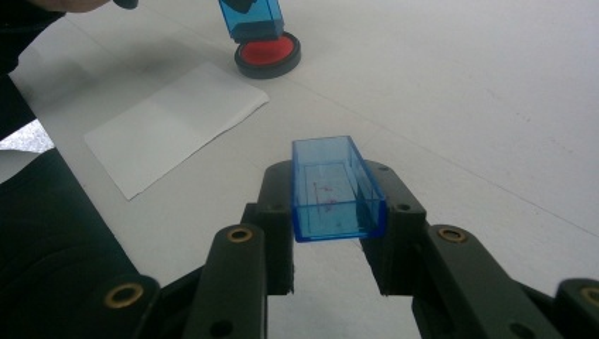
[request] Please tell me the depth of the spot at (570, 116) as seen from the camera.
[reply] 22.8 centimetres
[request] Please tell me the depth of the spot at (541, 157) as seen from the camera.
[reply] 21.0 centimetres
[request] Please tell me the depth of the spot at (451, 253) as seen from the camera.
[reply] 6.5 centimetres
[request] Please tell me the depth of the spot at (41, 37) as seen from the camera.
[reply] 43.0 centimetres
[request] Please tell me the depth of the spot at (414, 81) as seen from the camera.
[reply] 27.4 centimetres
